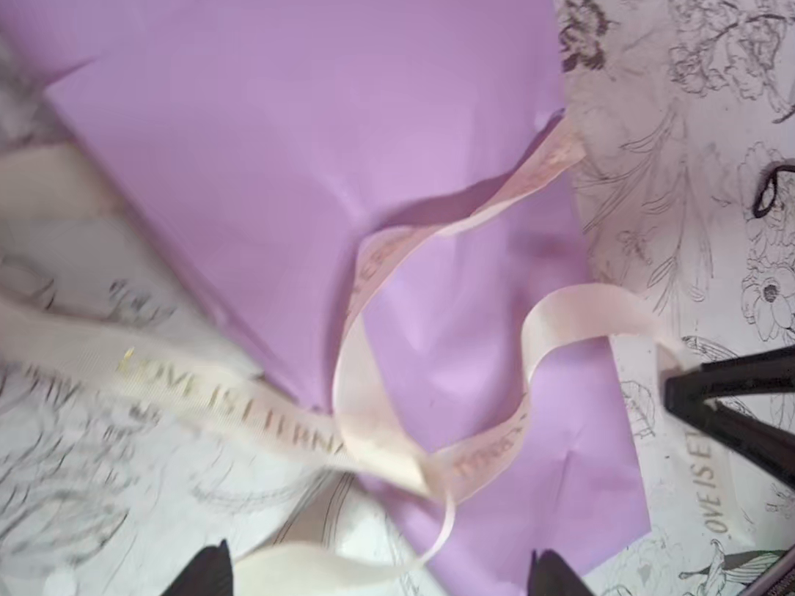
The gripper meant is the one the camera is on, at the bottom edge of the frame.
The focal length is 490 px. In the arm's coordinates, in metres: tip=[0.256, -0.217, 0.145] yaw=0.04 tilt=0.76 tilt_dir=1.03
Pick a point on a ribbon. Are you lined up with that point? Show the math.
Ribbon: at (190, 392)
Spot straight below the gripper: (226, 467)
Gap right in the image ≈ -0.017 m
Gap up in the image ≈ 0.031 m
Image right, in the arm's axes = (cos(yaw), sin(yaw)) = (cos(0.04), sin(0.04)) = (0.999, 0.040)
Image up, in the arm's axes = (-sin(yaw), cos(yaw)) = (-0.040, 0.999)
Move = gap right × image right + gap up × image up = -0.017 × (0.999, 0.040) + 0.031 × (-0.040, 0.999) = (-0.018, 0.030) m
Target = tip + move = (0.256, -0.217) + (-0.018, 0.030) = (0.238, -0.187) m
Distance to move = √((-0.018)² + 0.030²) = 0.035 m
Lined up (within 0.02 m)? 0.035 ≥ 0.02, so no
